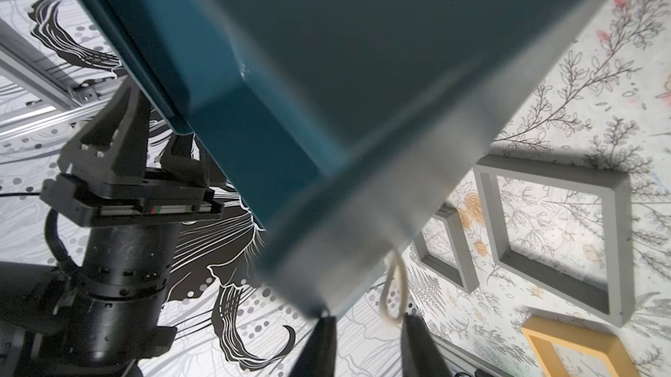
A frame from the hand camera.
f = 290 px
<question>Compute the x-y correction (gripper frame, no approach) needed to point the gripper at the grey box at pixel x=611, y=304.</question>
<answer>right: 175 mm / down: 87 mm</answer>
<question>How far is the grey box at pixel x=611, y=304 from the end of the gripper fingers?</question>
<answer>212 mm</answer>
